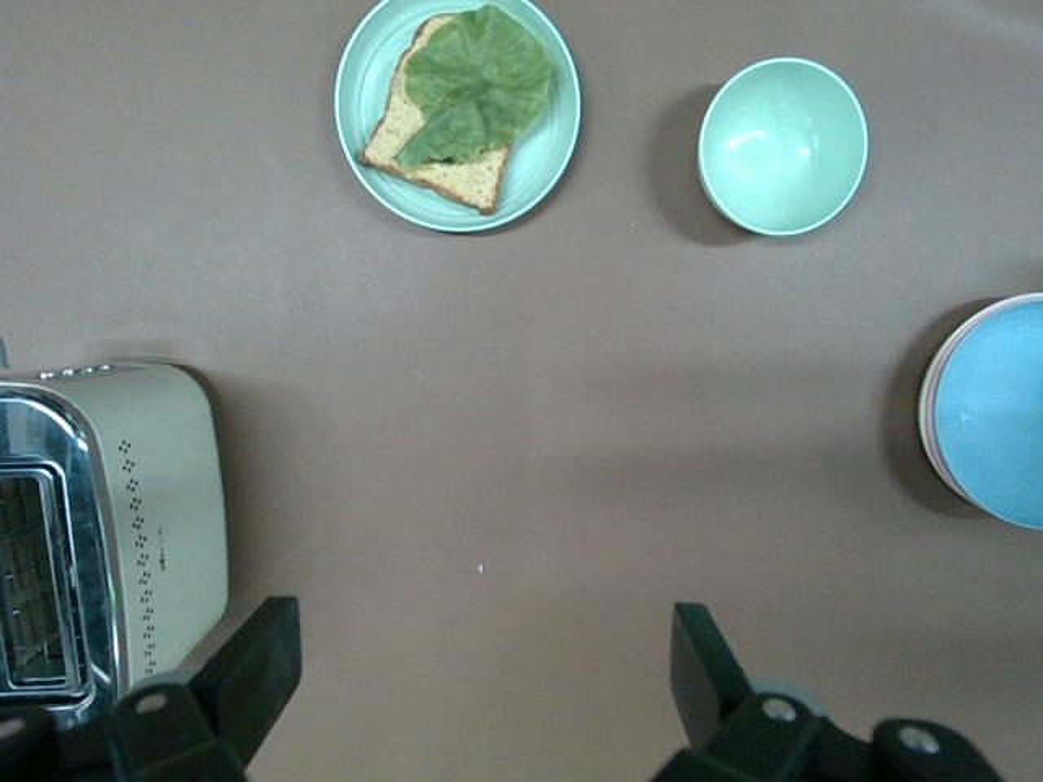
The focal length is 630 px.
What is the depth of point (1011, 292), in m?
0.565
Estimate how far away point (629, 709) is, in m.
0.607
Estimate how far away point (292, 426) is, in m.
0.561
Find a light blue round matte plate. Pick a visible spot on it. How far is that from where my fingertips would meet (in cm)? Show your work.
Where the fingertips would meet: at (486, 636), depth ≈ 16.4 cm
Light blue round matte plate: at (986, 414), depth ≈ 55.7 cm
Ahead = object depth − fingertip depth = 55.7 − 16.4 = 39.3 cm
Right of the fingertips ≈ 42.0 cm
Down from the fingertips ≈ -4.8 cm
Distance = √(ahead² + right² + down²) = √(39.3² + 42.0² + (-4.8)²) = 57.7 cm
